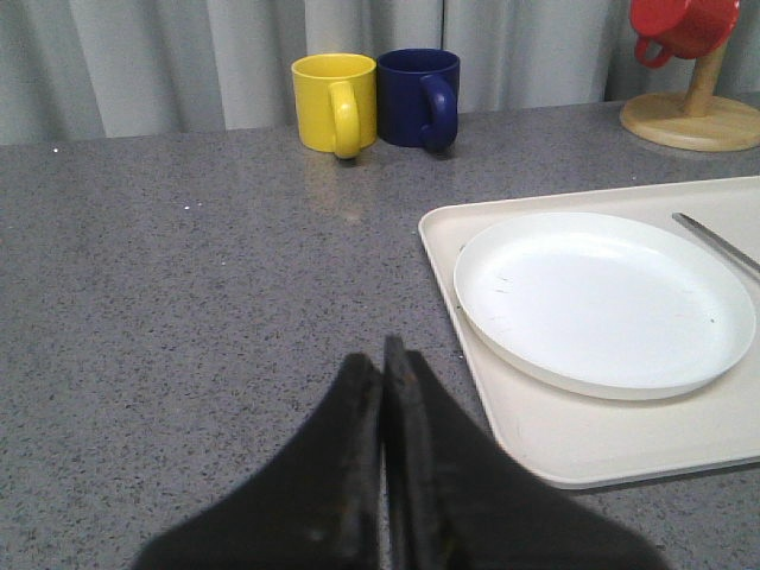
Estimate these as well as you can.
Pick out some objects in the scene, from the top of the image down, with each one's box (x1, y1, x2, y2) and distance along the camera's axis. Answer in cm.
1. wooden mug holder: [620, 43, 760, 152]; 63.3 cm
2. dark blue mug: [376, 49, 460, 152]; 58.4 cm
3. yellow mug: [291, 53, 376, 159]; 56.7 cm
4. beige tray: [419, 177, 760, 488]; 30.9 cm
5. white plate: [454, 213, 756, 400]; 39.6 cm
6. metal utensil: [672, 213, 760, 283]; 45.7 cm

